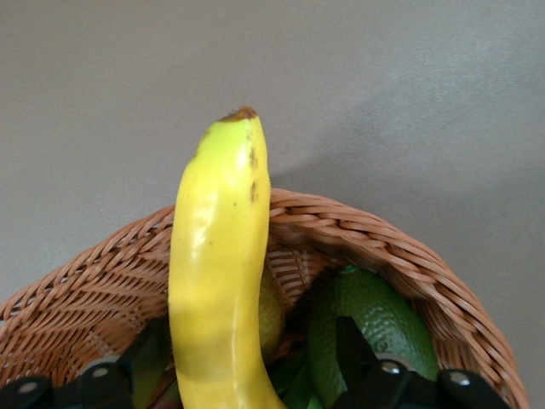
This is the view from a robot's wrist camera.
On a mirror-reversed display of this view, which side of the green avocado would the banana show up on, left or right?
Right.
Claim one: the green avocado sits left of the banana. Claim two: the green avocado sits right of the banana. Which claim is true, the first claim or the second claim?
The second claim.
